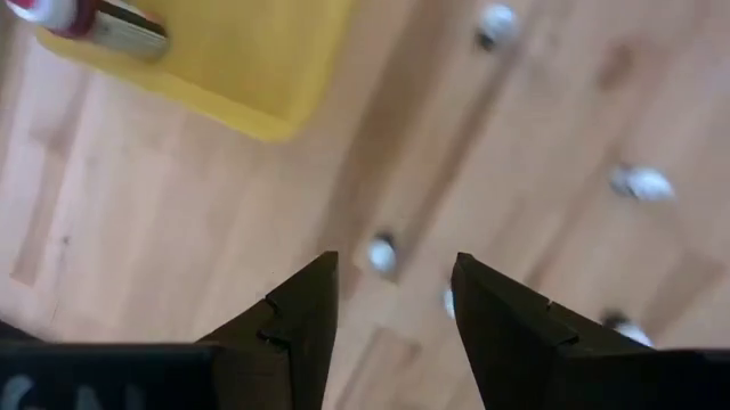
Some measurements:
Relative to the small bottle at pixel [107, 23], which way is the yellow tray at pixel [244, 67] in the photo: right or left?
right
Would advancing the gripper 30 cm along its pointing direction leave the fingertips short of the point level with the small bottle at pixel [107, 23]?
no
